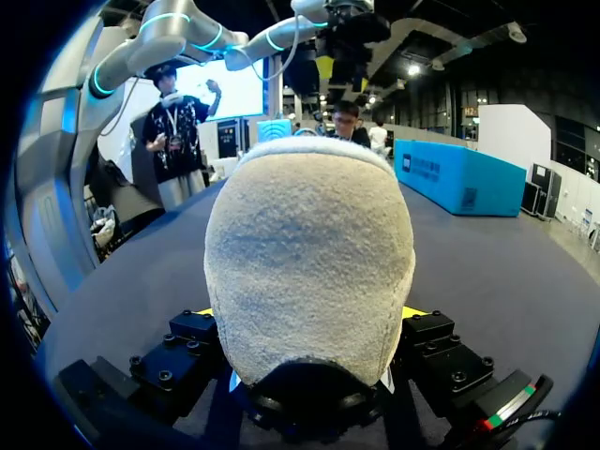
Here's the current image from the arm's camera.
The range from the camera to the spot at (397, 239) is 5.3 cm.
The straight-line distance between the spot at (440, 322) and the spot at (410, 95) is 737.2 cm.
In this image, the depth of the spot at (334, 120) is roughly 127.6 cm.
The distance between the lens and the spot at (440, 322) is 7.0 cm.
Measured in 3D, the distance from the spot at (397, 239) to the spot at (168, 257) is 27.4 cm.
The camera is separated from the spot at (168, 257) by 21.3 cm.
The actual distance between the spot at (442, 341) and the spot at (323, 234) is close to 7.2 cm.
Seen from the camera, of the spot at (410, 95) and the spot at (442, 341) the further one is the spot at (410, 95).
